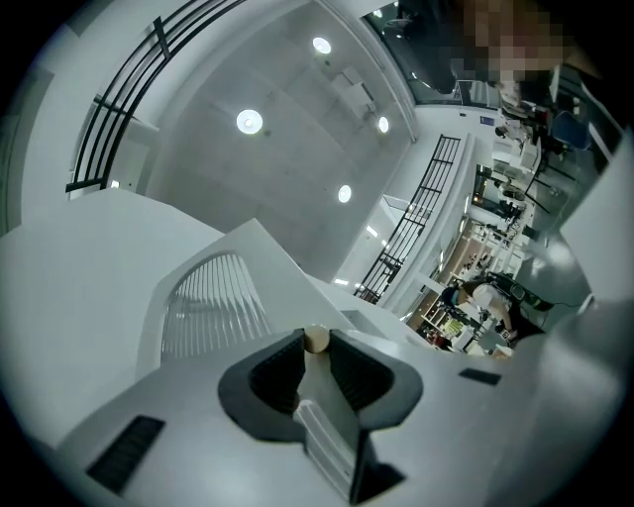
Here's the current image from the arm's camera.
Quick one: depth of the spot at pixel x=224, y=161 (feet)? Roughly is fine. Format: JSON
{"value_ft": 11}

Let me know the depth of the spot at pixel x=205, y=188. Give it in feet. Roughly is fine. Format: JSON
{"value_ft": 11}

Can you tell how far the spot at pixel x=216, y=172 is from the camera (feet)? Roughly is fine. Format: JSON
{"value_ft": 11}

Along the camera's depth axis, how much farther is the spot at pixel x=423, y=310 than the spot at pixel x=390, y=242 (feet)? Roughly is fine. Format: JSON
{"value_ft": 4}

